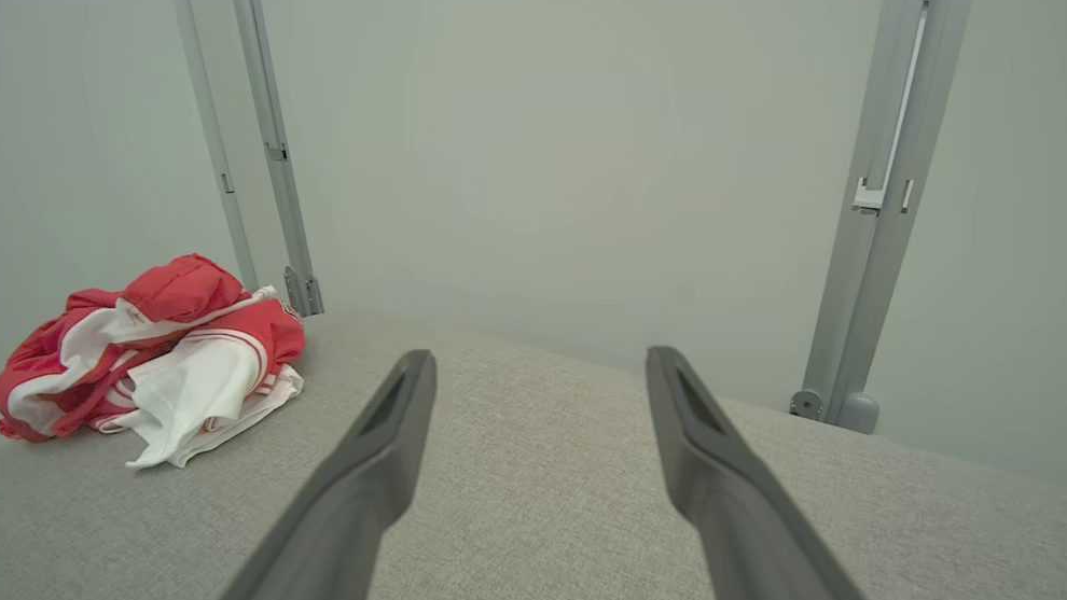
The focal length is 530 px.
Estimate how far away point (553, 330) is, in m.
0.850
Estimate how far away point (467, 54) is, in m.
0.756
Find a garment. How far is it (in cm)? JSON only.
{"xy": [154, 357], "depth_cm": 44.2}
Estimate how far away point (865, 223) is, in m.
0.573
